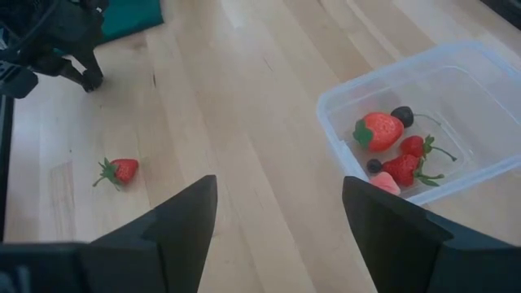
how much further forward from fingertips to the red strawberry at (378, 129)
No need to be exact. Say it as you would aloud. One hundred seventy millimetres.
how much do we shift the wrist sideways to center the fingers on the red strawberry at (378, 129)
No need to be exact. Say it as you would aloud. Right by one hundred fourteen millimetres.
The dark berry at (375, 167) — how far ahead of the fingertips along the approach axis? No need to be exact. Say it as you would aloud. One hundred seventy millimetres.
